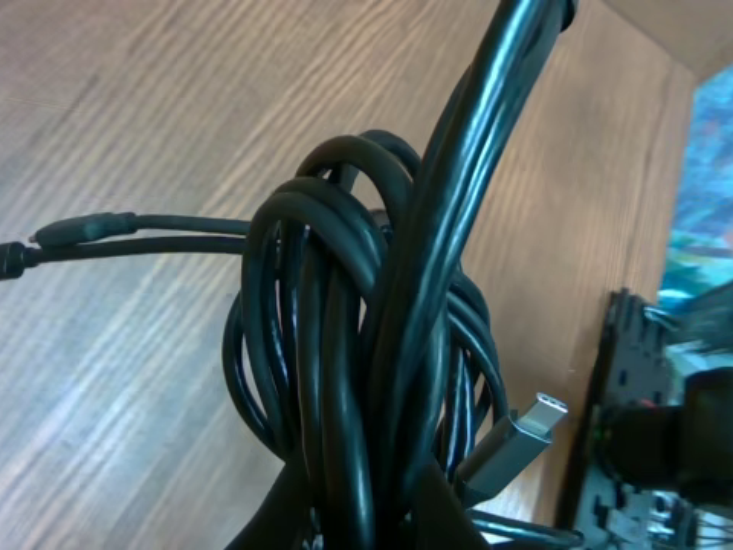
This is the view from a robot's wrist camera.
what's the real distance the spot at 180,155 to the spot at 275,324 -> 320 millimeters
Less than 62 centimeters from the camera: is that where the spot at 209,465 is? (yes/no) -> yes
